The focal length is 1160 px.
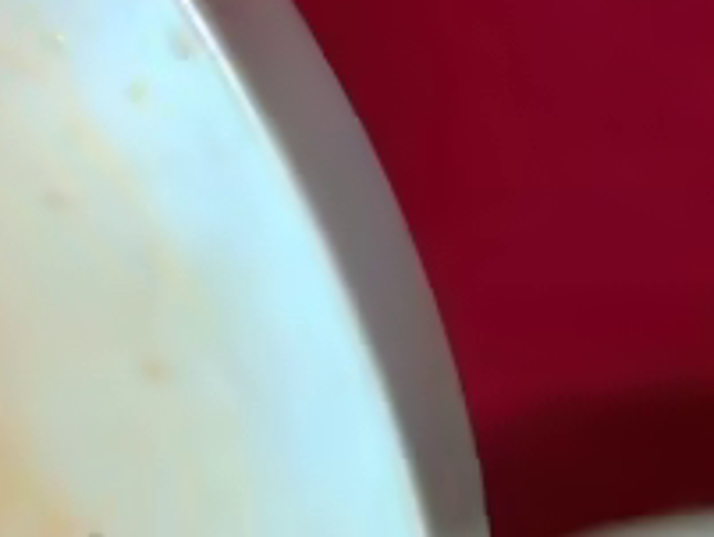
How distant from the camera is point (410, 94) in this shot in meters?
0.156

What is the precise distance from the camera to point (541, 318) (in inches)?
6.21

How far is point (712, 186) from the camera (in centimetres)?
14.3

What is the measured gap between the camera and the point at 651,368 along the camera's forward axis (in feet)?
0.504

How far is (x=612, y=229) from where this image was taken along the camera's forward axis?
150mm

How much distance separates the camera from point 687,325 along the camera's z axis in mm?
150

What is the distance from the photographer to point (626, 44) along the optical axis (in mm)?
142

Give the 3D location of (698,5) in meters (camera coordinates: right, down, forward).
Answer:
(0.041, -0.032, 0.137)

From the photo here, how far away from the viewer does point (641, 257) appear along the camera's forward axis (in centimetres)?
14.9

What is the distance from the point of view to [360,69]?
15.8cm
